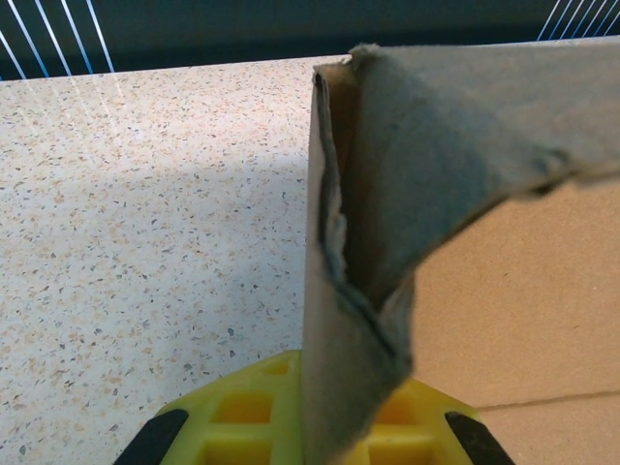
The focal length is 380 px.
**Question:** Figure out whether the point at [141, 110] or the point at [178, 197] is nearer the camera. Return JSON.
**Answer:** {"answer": "point at [178, 197]"}

**Question:** Compared with the point at [447, 43], is the point at [34, 405] farther from the camera? Return JSON.
**Answer:** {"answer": false}

**Question:** Is the distance from the camera to the point at [527, 400] smaller than the distance from the camera to the point at [38, 236]? Return JSON.
**Answer:** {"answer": true}

**Question:** i need the depth for the point at [543, 433]
Use millimeters. Return JSON.
**Answer:** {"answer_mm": 178}

**Question:** Report the point-to-point distance between the point at [543, 433] and the point at [38, 236]. Use millimeters. Return JSON.
**Answer:** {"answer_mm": 294}

